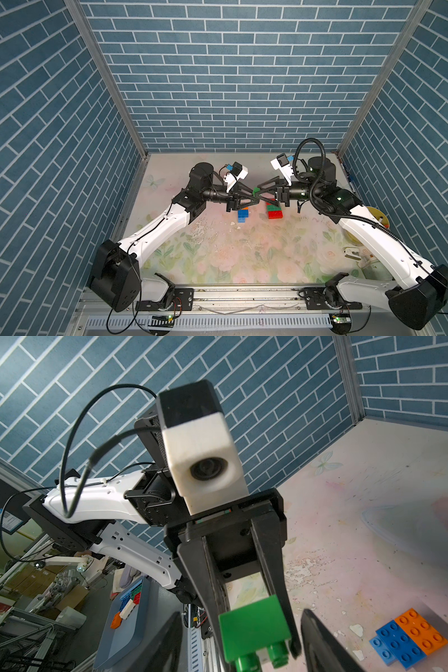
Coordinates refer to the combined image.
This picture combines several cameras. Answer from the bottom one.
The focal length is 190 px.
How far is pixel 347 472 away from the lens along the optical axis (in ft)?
1.86

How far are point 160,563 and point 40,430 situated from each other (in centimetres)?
50.6

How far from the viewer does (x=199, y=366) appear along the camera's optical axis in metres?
0.57

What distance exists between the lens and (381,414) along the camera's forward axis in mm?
654

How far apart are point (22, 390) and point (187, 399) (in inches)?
27.64

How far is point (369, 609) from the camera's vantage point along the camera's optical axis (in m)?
0.33

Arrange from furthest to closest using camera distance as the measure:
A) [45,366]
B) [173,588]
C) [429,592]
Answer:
1. [45,366]
2. [173,588]
3. [429,592]

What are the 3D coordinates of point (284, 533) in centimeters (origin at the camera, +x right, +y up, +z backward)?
(4.8, -2.2, -14.6)

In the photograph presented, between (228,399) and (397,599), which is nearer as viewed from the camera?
(397,599)

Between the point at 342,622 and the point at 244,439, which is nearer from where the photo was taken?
the point at 342,622

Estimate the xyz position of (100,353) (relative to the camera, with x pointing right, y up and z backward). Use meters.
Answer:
(-0.315, 0.359, -0.519)

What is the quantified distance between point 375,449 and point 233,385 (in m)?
0.48

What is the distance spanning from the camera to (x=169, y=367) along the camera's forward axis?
554mm

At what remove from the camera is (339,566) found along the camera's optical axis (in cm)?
40.5

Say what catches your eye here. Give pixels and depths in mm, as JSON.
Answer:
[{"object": "pale floral tabletop sheet", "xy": [386, 499], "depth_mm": 436}]

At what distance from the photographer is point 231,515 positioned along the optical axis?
0.450 ft

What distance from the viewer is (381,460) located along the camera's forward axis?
1.703ft

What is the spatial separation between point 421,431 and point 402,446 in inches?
2.52
